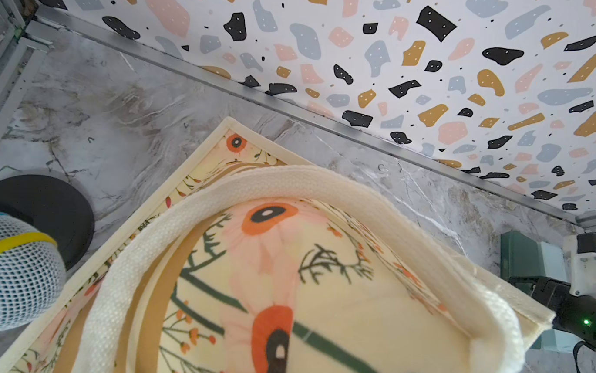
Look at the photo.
(1) Work out whether point [500, 238] or point [152, 113] is the more distant one.
Solution: Point [500, 238].
(2) Work out whether point [59, 282] or point [480, 116] is the more distant one.
Solution: Point [480, 116].
(3) What is the Euclidean distance between point [152, 113] and point [500, 238]?
Solution: 66.3 cm.
(4) How far is it from point [59, 282] over to point [83, 123]?
Solution: 28.3 cm.
(5) What's the distance to point [83, 123] from the camera position?
Solution: 37.3 cm.
(6) please estimate depth for point [65, 144]
Solution: 35.8 cm.
(7) Where along the depth axis is point [290, 12], counting from the camera?
Solution: 38.9 cm.
(8) I'm wondering how far point [65, 144] is from point [290, 12].
Solution: 31.8 cm.
